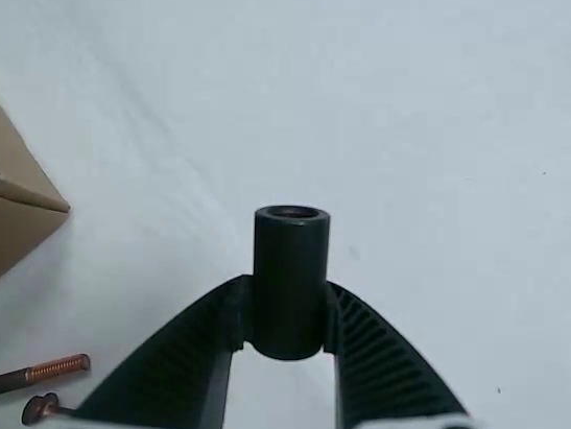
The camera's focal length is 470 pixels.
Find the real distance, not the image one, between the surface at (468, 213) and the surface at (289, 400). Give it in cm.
approx. 13.2 centimeters
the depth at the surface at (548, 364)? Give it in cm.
approx. 22.3 centimeters
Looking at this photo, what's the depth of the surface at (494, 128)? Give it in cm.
approx. 24.3 centimeters
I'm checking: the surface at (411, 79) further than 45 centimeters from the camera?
no
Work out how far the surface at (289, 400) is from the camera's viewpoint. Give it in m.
approx. 0.237 meters
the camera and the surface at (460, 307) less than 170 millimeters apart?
no
